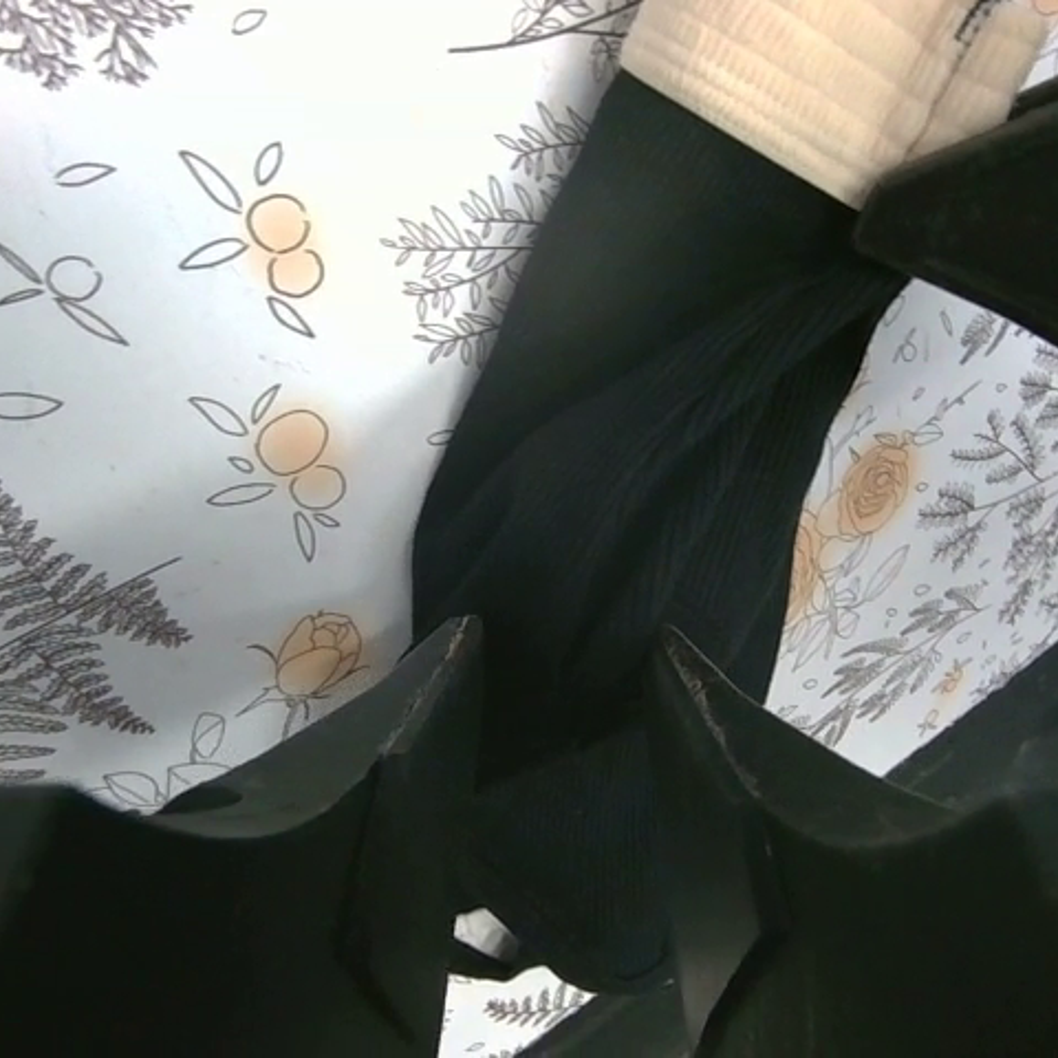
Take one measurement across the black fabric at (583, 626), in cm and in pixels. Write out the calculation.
Real span: about 15.7 cm
Edges: (483, 905), (755, 155)
Span in the image = sqrt((755 - 483)^2 + (905 - 155)^2) = 798 px
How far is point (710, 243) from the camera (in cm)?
14.9
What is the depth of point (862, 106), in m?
0.13
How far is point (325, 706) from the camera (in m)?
0.18
